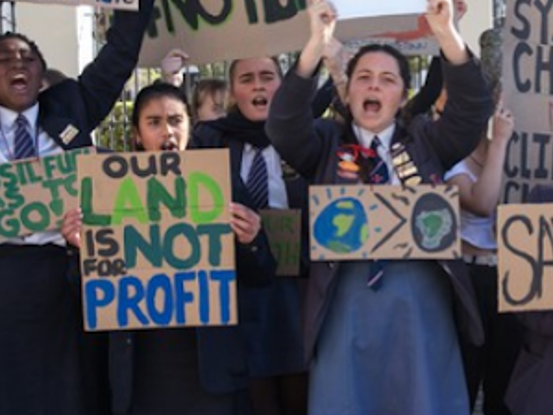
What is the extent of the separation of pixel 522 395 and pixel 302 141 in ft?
3.98

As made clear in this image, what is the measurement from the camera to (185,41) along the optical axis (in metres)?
6.05

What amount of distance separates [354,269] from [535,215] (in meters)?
0.69

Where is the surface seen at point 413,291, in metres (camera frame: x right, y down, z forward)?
(0.49, 0.30, 4.64)

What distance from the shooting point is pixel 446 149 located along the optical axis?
4795mm

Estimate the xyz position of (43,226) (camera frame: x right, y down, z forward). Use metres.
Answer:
(-0.83, 0.07, 4.74)

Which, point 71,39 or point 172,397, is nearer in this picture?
point 172,397

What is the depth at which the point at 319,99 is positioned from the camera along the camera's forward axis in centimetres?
594

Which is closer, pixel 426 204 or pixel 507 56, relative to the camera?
pixel 426 204

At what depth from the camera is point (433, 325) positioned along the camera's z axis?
4.65 metres

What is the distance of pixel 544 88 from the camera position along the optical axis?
556 centimetres

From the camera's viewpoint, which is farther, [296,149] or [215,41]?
[215,41]

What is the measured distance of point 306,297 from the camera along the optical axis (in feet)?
16.4

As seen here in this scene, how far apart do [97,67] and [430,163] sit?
4.71 feet

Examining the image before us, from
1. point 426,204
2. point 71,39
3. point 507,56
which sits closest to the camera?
point 426,204

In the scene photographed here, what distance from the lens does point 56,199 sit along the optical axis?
187 inches

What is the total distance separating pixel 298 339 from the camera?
5.21 meters

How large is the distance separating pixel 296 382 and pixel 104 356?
806 millimetres

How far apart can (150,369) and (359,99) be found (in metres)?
1.24

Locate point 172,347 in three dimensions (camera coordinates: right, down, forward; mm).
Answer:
(-368, 500, 4693)

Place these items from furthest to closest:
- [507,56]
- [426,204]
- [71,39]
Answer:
[71,39], [507,56], [426,204]

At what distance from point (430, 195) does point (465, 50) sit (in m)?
0.55

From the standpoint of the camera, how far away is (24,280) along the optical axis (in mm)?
4793
